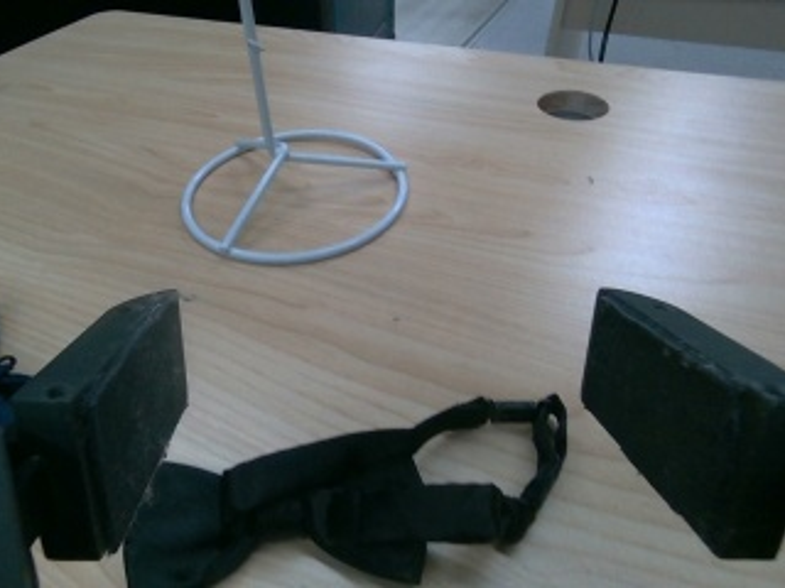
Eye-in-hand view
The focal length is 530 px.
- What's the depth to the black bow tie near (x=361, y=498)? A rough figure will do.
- around 17 cm
